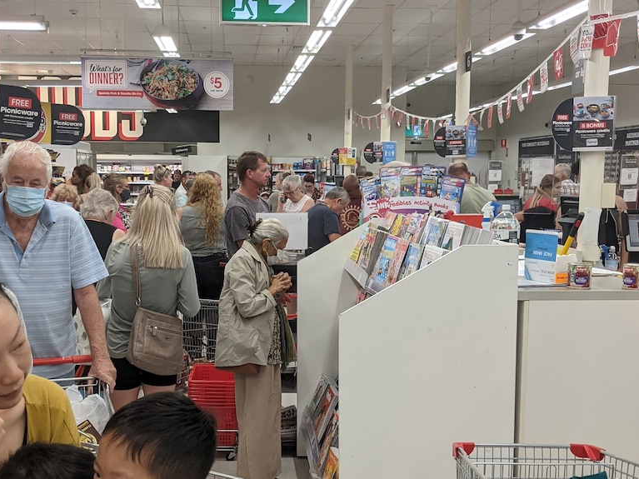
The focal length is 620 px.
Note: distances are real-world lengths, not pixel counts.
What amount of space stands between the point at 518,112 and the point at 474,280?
70.8ft

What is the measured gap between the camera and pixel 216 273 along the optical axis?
5599 mm

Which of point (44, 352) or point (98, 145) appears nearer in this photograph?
point (44, 352)

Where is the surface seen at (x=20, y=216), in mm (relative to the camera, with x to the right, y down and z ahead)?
(-1248, -97, 2567)

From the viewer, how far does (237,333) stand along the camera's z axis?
3512 mm

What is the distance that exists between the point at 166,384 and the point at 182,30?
1281 cm

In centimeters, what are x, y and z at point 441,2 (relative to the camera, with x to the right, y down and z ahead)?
(244, -473, 1232)

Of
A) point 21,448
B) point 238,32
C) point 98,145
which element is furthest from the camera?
point 98,145

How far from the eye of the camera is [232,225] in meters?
5.13

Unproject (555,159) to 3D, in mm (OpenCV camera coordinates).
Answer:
(6765, -2295, 17770)

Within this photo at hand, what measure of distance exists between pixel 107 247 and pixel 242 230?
3.51 ft

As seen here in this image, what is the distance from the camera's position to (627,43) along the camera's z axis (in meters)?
16.2

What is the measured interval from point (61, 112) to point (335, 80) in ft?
34.1

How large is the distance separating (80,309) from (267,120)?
1785 cm

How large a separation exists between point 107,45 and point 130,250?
46.2 ft

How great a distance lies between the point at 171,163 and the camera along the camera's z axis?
1752 cm

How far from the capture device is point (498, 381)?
268 cm

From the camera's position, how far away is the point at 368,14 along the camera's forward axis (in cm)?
1331

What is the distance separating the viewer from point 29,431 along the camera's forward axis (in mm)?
1394

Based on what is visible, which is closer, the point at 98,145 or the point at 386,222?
the point at 386,222

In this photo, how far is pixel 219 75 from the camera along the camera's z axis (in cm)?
1020

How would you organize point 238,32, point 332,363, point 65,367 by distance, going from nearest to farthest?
point 65,367, point 332,363, point 238,32

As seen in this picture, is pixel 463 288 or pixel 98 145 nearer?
pixel 463 288
